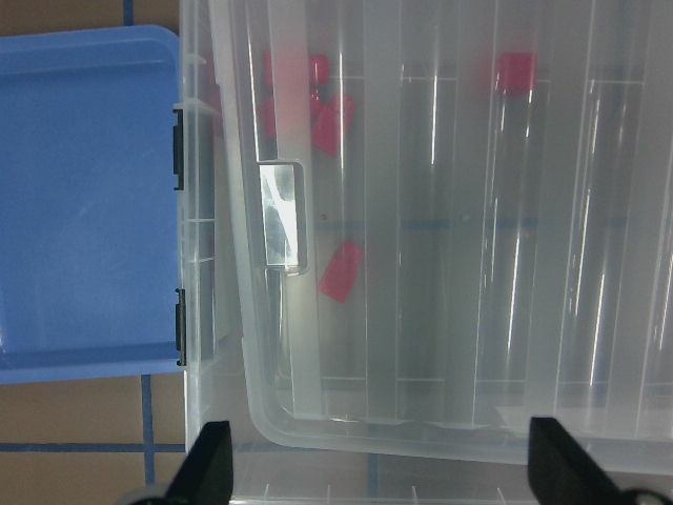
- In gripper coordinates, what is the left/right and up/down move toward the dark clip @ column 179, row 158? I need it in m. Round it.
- Shift 0.12m to the left and 0.10m up.
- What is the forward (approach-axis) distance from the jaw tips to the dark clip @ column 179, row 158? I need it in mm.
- 169mm more.
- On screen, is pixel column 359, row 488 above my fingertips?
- No.
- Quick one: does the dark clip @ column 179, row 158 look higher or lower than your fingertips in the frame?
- In the frame, the dark clip @ column 179, row 158 appears higher than the fingertips.
